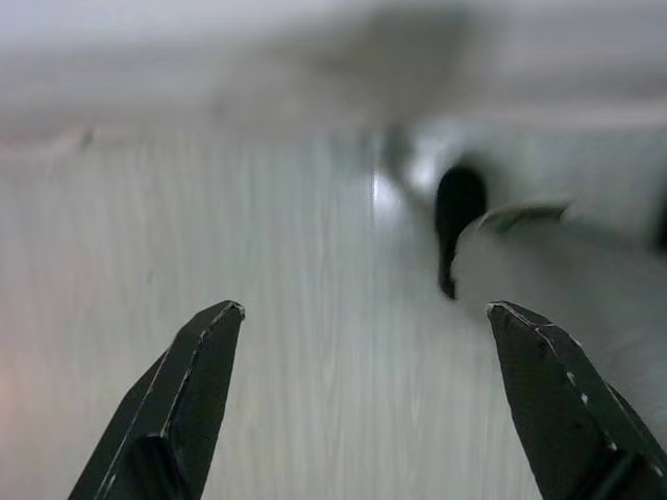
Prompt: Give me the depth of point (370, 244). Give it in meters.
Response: It's 0.635 m away.

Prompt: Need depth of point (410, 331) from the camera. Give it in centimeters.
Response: Maybe 64.9 cm.

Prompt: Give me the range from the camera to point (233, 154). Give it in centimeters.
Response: Its depth is about 64.0 cm.

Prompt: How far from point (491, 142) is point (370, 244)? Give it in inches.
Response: They're about 8.6 in apart.

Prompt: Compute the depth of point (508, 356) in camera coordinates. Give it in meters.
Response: The depth is 0.103 m.

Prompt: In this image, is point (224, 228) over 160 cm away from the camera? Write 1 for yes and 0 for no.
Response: 0

